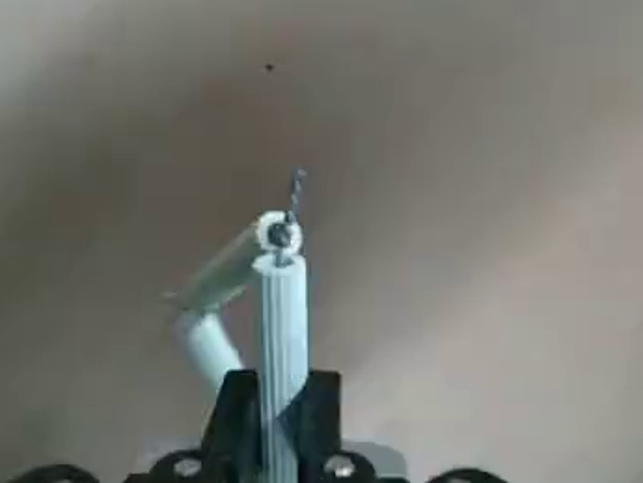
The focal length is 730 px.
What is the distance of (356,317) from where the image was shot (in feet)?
1.37

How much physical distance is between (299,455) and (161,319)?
267 millimetres

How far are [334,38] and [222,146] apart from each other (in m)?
0.08

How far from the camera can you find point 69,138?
1.098ft

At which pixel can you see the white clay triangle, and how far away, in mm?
(280, 297), 143 mm

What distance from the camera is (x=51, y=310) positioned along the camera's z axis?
360mm

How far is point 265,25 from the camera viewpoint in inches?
13.59

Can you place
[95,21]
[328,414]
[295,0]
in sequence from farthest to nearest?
[295,0], [95,21], [328,414]

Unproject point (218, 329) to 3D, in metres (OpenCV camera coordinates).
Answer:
(-0.028, 0.024, 0.203)

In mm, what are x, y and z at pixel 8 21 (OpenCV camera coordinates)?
(-137, -97, 309)

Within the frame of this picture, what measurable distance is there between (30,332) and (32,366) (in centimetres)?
1.9

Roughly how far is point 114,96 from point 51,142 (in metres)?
0.04

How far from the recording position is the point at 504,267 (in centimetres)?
44.0

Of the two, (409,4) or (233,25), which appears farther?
(409,4)

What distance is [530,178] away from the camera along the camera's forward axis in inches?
16.68

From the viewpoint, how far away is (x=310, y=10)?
349 millimetres

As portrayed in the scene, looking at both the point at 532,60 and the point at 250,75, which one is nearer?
the point at 250,75

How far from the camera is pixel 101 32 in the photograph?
12.70 inches
